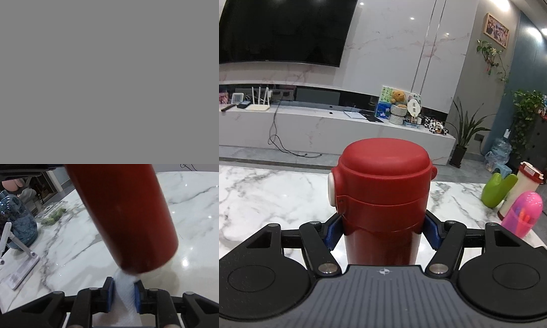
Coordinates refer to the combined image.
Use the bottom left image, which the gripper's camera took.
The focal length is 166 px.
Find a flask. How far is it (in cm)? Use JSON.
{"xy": [118, 199], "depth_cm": 10.8}
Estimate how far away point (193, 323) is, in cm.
6.6
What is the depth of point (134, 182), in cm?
10.5
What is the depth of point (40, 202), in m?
1.660
